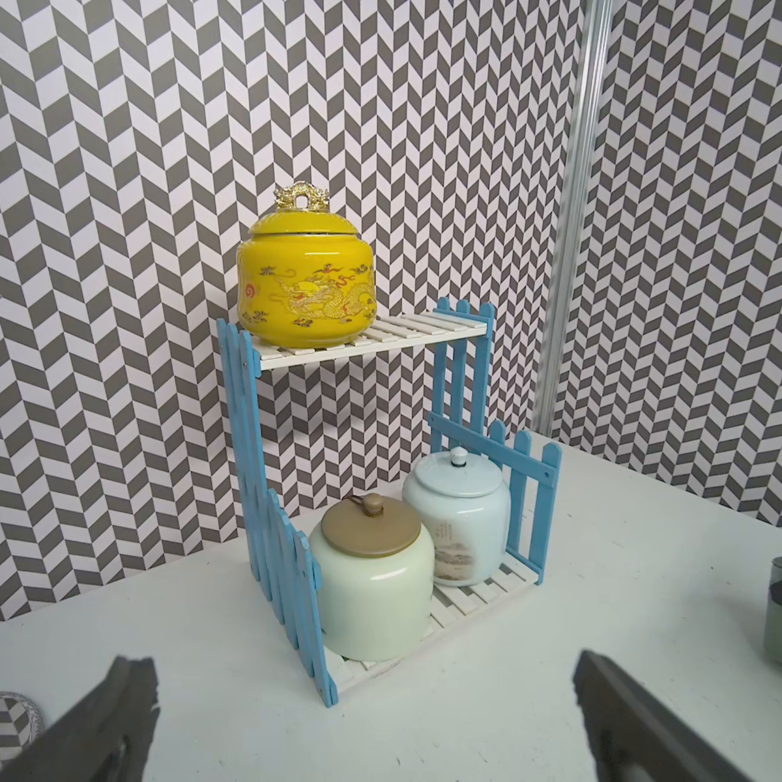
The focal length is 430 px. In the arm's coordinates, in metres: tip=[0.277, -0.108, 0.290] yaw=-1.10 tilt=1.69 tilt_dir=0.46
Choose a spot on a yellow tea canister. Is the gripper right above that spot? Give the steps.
Yellow tea canister: pixel (307, 290)
Where the gripper would land: below the picture
Error right in the picture ≈ -0.026 m
Error up in the picture ≈ 0.310 m
Picture right, in the arm's axes = (cos(yaw), sin(yaw)) = (cos(-1.10), sin(-1.10)) = (0.454, -0.891)
Picture up, in the arm's axes = (-sin(yaw), cos(yaw)) = (0.891, 0.454)
Move = error right · picture right + error up · picture up = -0.026 · (0.454, -0.891) + 0.310 · (0.891, 0.454) = (0.264, 0.164) m
Goal = tip + move = (0.277, -0.108) + (0.264, 0.164) = (0.541, 0.056) m
Distance to move = √(0.264² + 0.164²) = 0.311 m
Lined up (within 0.02 m)? 0.311 ≥ 0.02, so no
